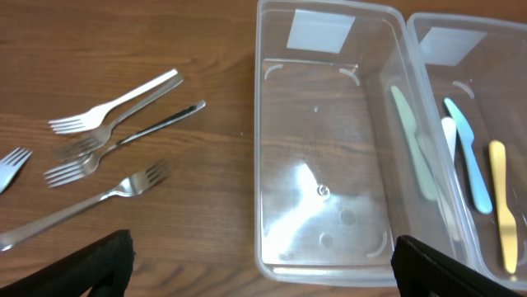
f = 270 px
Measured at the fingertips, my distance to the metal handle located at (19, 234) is 31.8 cm.
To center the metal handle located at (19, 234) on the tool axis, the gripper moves 25.5 cm to the left and 12.9 cm down.
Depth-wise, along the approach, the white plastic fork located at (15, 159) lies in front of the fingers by 19.8 cm.
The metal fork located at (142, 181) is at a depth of 31.1 cm.
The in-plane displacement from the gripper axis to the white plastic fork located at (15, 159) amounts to 28.7 cm to the left and 7.3 cm down.
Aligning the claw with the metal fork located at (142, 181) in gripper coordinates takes 14.2 cm to the left and 9.8 cm down.
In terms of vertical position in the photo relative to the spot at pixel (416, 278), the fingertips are further up.
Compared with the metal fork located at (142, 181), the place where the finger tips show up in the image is lower.
